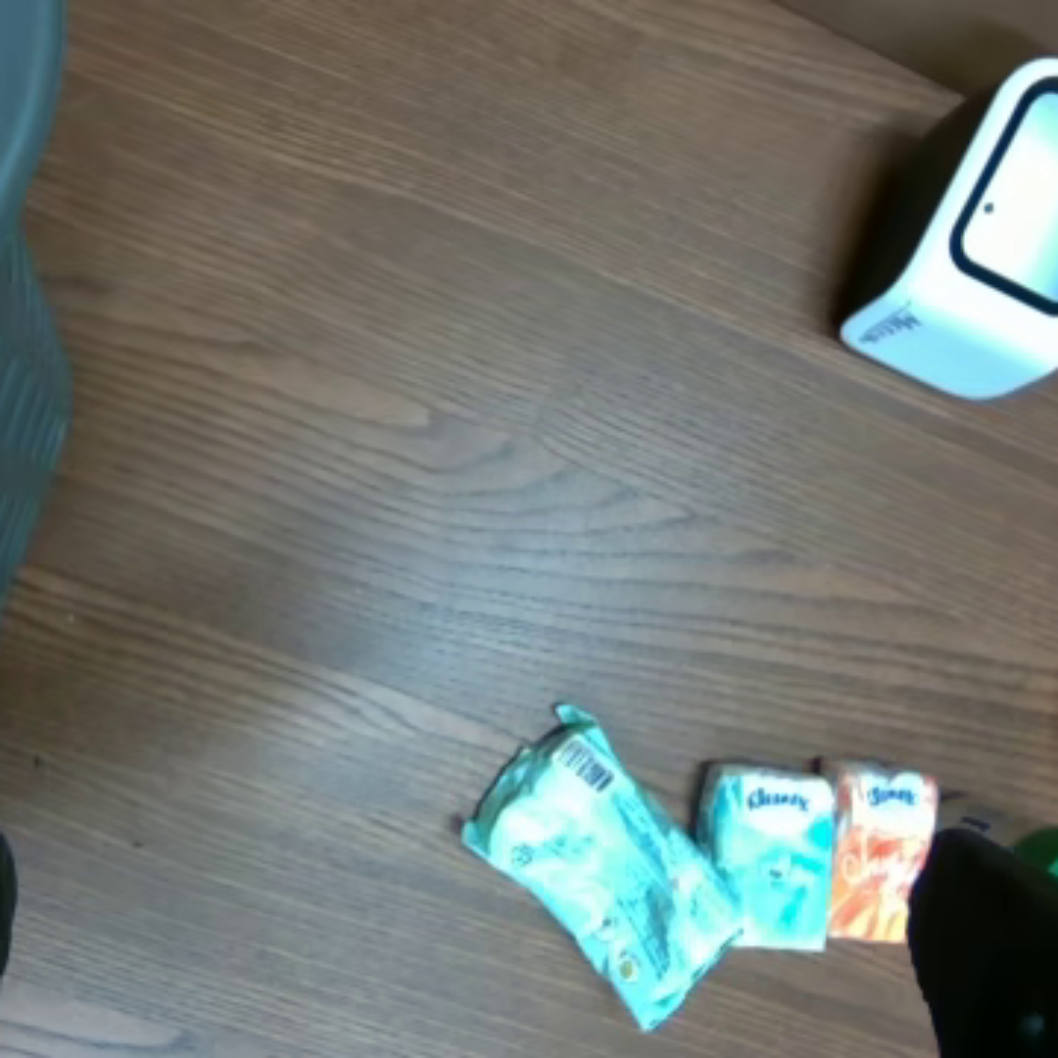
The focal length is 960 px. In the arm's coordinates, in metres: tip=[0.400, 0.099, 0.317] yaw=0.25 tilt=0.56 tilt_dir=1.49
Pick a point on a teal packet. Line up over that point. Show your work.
Teal packet: at (603, 862)
Where the gripper would land: (298, 657)
Gap right in the picture ≈ 0.129 m
Gap up in the picture ≈ -0.085 m
Picture right, in the arm's axes = (cos(yaw), sin(yaw)) = (cos(0.25), sin(0.25)) = (0.969, 0.247)
Picture up, in the arm's axes = (-sin(yaw), cos(yaw)) = (-0.247, 0.969)
Move = gap right × picture right + gap up × picture up = 0.129 × (0.969, 0.247) + (-0.085) × (-0.247, 0.969) = (0.146, -0.051) m
Target = tip + move = (0.400, 0.099) + (0.146, -0.051) = (0.546, 0.048) m
Length of the move = √(0.146² + (-0.051)²) = 0.155 m
Lined up to begin with (within 0.02 m)? 0.155 ≥ 0.02, so no
